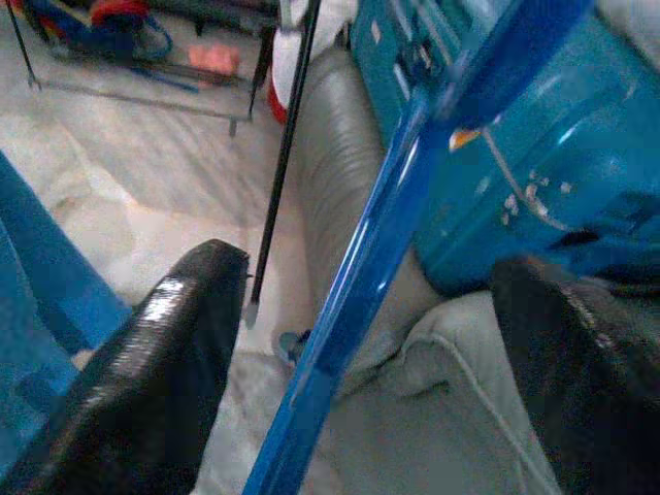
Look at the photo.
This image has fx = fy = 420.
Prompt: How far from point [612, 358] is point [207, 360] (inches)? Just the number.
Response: 2.5

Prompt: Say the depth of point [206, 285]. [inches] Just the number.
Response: 2.9

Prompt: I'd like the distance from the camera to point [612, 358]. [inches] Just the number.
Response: 2.4

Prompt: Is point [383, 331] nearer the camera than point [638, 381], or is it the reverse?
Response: point [638, 381]

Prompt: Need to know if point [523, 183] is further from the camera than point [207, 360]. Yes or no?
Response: Yes.

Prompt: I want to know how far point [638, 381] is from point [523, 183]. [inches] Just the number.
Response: 12.7

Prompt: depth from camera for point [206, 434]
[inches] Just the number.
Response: 3.0

